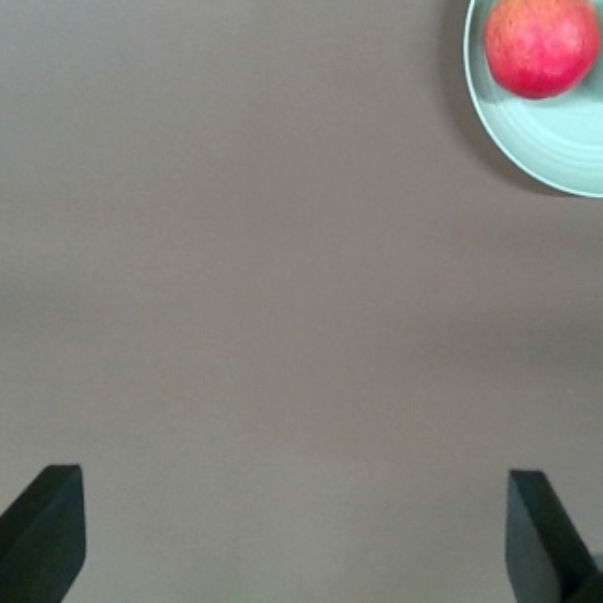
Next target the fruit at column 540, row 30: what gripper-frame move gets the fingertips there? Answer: Shift 0.136 m to the right, 0.148 m up and 0.312 m forward.
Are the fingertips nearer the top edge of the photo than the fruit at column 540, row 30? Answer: No.
